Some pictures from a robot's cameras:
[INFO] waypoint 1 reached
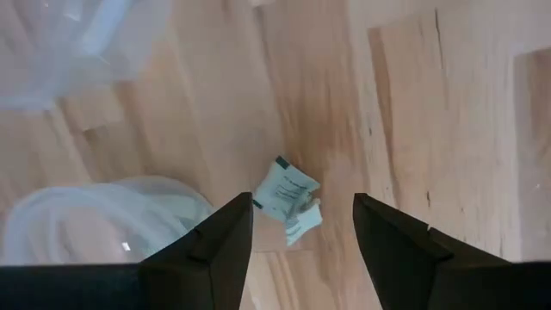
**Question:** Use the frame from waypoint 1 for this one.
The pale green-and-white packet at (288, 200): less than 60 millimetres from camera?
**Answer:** no

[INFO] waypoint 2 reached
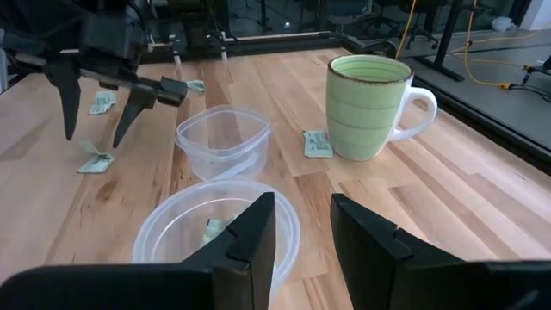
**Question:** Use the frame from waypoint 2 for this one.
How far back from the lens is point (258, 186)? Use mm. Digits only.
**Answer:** 214

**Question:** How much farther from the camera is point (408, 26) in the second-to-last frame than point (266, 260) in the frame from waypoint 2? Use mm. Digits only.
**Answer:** 22

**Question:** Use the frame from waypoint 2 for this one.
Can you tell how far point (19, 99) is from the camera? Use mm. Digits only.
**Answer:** 473

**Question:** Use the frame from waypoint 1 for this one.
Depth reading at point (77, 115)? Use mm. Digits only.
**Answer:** 154

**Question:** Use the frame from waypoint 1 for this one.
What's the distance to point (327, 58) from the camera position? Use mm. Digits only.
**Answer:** 110

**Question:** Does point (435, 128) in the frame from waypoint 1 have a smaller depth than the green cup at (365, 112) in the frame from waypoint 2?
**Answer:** yes

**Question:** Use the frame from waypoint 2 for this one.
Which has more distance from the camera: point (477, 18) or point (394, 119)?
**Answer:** point (477, 18)

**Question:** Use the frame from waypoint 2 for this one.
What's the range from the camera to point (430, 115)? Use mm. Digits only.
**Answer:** 299

